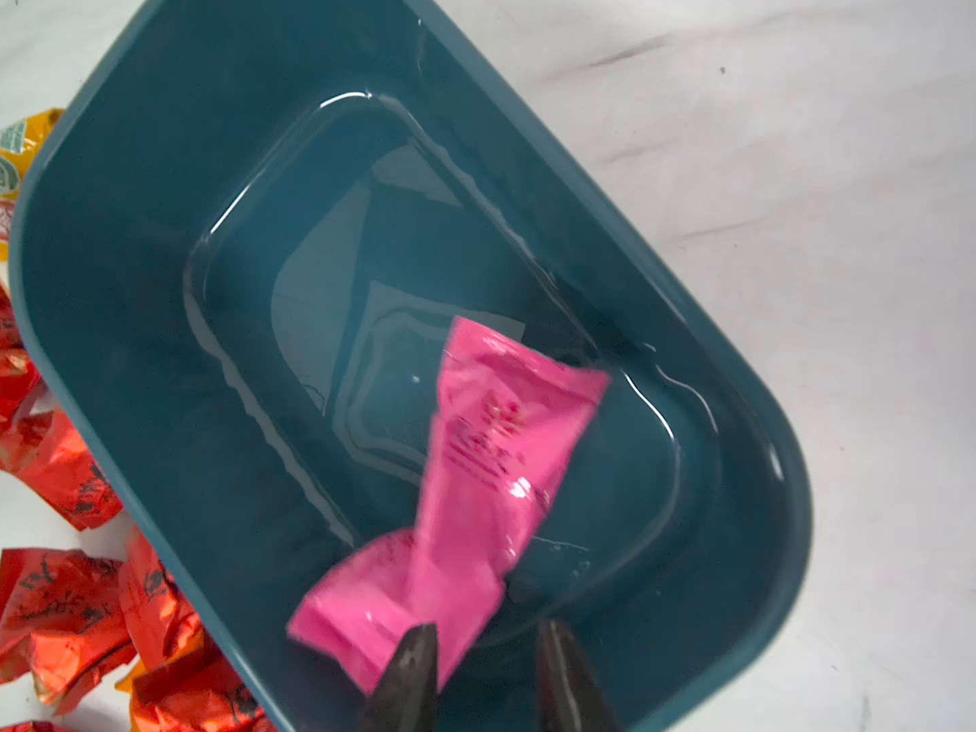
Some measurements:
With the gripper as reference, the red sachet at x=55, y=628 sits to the left.
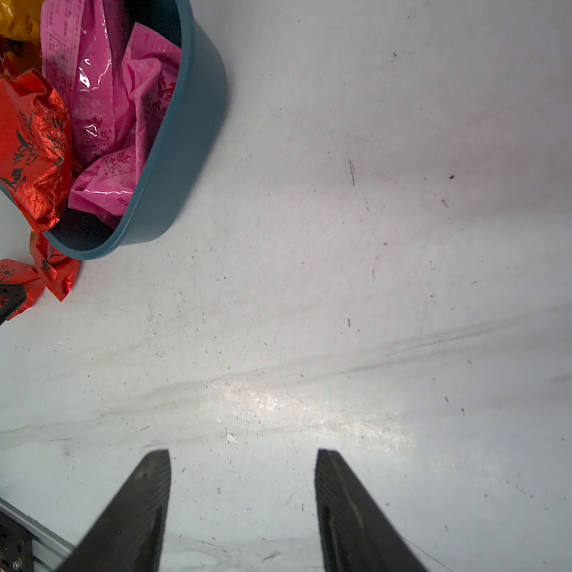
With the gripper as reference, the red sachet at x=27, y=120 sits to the left.
